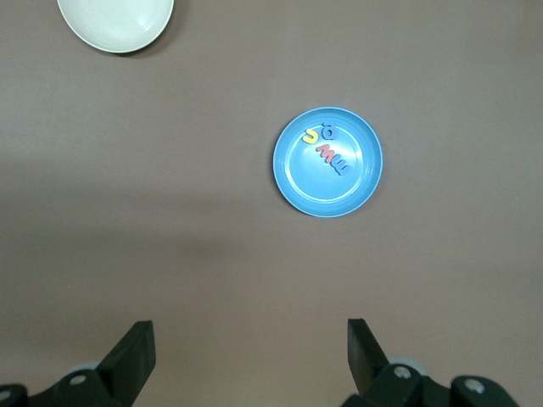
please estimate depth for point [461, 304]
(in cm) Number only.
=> 65.1
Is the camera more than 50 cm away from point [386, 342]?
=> Yes.
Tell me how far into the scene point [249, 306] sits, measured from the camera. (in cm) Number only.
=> 64.8
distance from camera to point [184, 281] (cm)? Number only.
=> 64.0
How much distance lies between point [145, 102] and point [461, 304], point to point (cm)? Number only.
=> 72.5
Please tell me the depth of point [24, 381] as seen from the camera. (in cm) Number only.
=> 66.4
